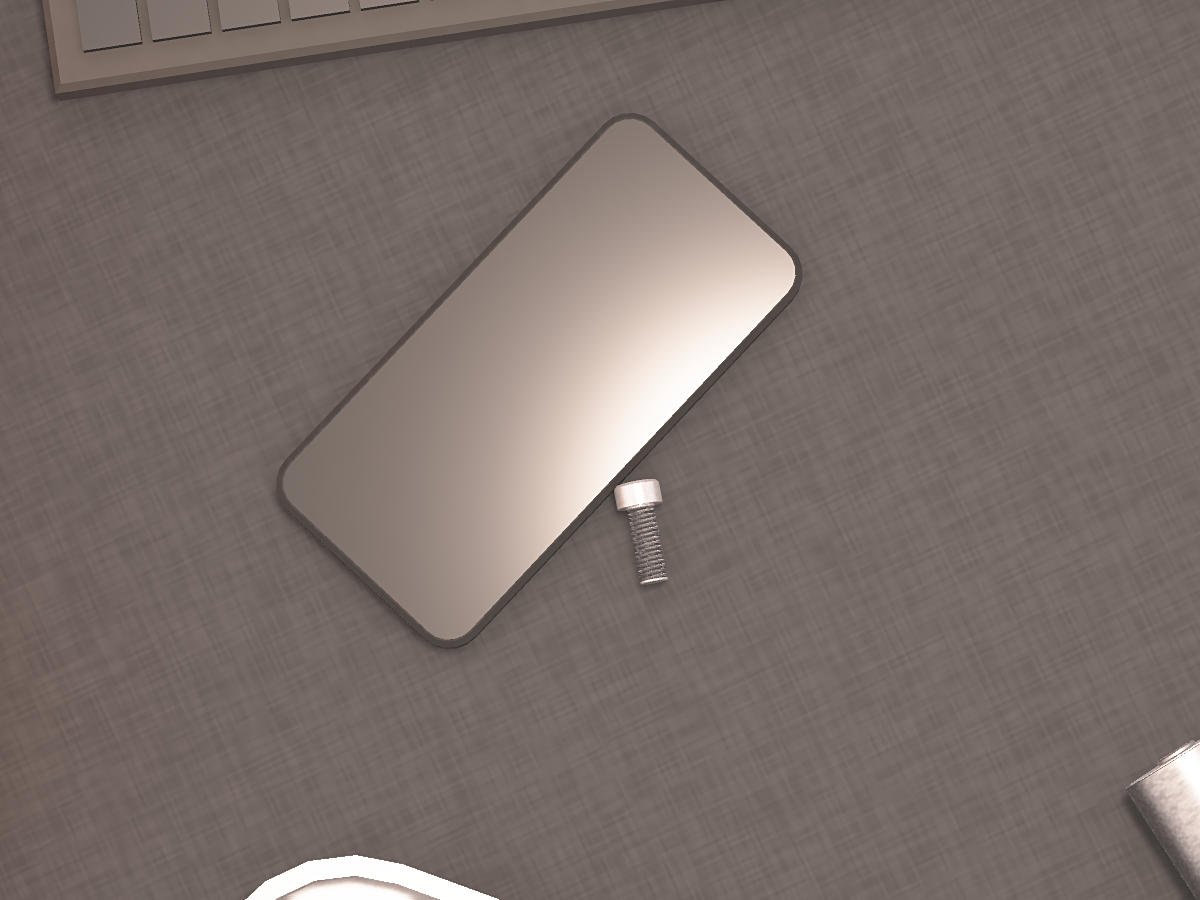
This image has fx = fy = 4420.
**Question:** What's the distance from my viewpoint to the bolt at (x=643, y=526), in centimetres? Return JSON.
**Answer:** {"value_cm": 118.9}

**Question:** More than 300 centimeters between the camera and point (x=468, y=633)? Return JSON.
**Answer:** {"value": false}

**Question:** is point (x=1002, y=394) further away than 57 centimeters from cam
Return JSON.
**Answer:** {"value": true}

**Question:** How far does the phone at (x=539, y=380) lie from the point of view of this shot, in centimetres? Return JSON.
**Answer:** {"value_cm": 119.5}

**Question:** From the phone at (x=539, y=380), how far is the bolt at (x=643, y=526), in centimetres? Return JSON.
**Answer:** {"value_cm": 4.9}

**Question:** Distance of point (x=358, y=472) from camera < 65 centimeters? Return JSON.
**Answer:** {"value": false}

